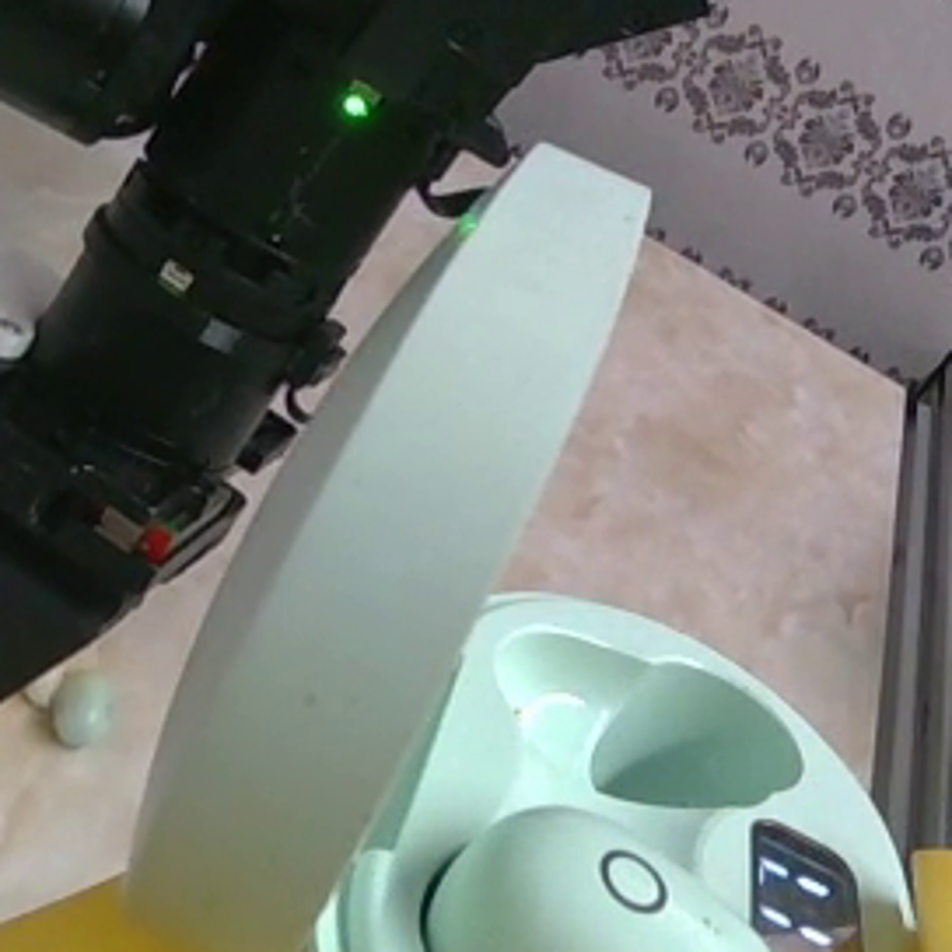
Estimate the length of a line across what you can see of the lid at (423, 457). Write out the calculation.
Physical span ≈ 4.8 cm
Opposite edges: (180, 944), (573, 158)
Apparent span = √((573 - 180)² + (944 - 158)²) = 879 px
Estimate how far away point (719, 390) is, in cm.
66.3
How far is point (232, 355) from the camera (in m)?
0.311
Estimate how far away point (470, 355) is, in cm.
6.8
